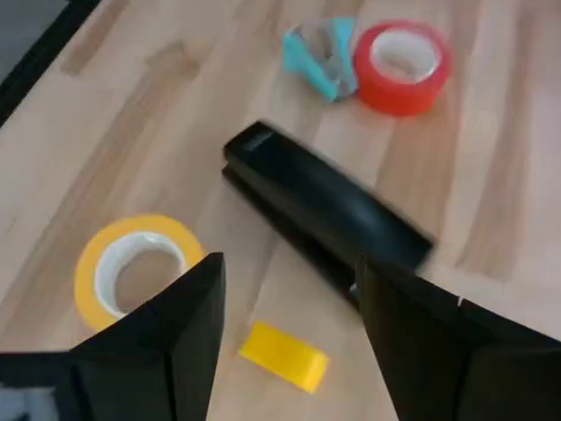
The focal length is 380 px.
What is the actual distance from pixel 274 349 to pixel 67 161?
0.165 metres

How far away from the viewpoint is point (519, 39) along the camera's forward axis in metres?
0.292

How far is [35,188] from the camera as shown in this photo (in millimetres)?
215

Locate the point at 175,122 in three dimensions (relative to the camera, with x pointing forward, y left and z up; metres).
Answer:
(0.241, 0.067, 0.057)

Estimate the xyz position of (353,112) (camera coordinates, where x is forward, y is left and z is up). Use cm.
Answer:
(25.3, -4.8, 6.4)

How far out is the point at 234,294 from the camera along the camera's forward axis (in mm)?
199

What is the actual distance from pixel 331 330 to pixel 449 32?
0.240 m

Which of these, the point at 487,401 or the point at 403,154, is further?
the point at 403,154

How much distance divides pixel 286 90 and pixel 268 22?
66mm

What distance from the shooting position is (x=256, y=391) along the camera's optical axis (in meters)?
0.182

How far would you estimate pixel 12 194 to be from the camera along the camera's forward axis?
212mm

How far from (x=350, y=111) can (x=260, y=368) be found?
16.8 centimetres

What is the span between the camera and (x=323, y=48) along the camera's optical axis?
25.6 centimetres

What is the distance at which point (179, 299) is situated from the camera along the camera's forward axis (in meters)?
0.074

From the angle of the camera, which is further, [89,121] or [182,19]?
[182,19]

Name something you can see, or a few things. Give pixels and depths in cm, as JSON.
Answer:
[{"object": "black stapler", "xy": [324, 211], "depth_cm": 17.0}, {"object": "red roll", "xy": [400, 64], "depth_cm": 25.2}, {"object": "teal staple remover", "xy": [318, 60], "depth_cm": 25.0}, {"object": "yellow tape roll", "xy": [131, 270], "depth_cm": 20.0}]

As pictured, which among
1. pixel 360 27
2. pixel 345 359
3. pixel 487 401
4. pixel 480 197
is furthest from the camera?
pixel 360 27

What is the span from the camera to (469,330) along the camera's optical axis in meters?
0.064
